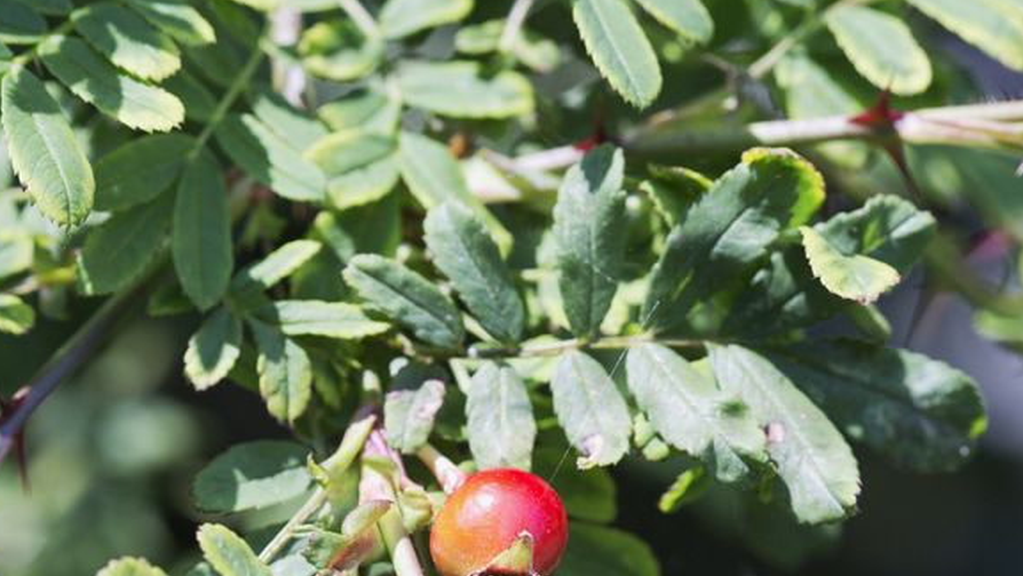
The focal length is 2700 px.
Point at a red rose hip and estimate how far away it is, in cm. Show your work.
Position in the image: (498, 523)
Opposite edges: (430, 541), (563, 504)
Apparent size = √((563 − 430)² + (541 − 504)²) = 138 px
Actual size ≈ 1.2 cm
Depth = focal length × actual size ÷ apparent size = 2700 × 1.2 ÷ 138 = 23.5 cm
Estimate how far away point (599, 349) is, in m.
0.258
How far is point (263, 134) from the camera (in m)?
0.271
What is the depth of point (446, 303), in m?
0.257
